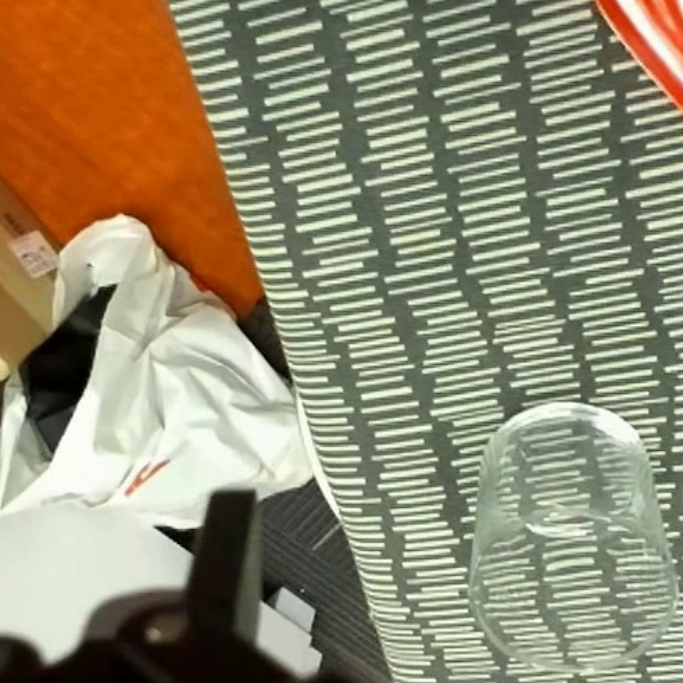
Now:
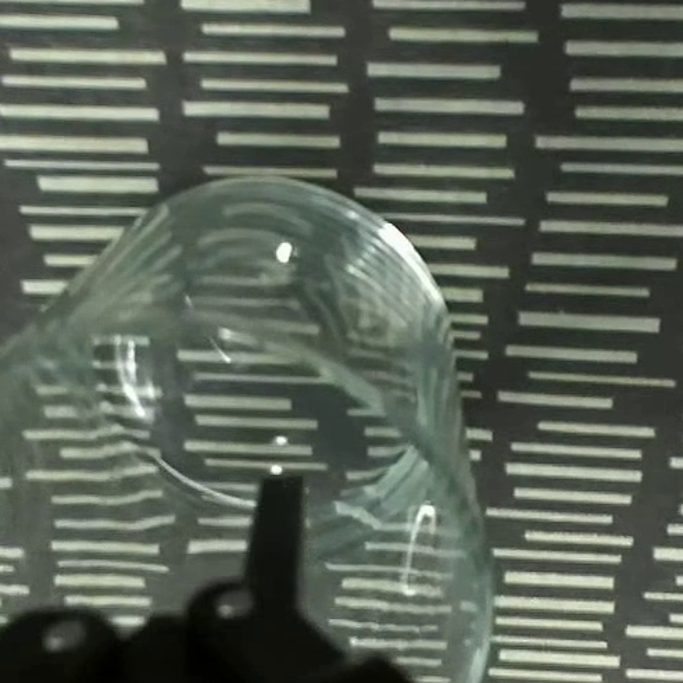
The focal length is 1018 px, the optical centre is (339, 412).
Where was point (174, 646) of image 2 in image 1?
on the gripper
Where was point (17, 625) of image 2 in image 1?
on the gripper
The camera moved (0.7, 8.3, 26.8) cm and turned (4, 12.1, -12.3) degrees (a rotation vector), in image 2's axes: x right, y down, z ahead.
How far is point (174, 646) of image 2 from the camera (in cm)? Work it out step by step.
Match in image 1: it moves with the camera, so can't triangulate
Depth by eye ≈ 11.9 cm
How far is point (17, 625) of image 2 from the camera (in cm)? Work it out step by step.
Match in image 1: it moves with the camera, so can't triangulate
Depth by eye ≈ 11.4 cm
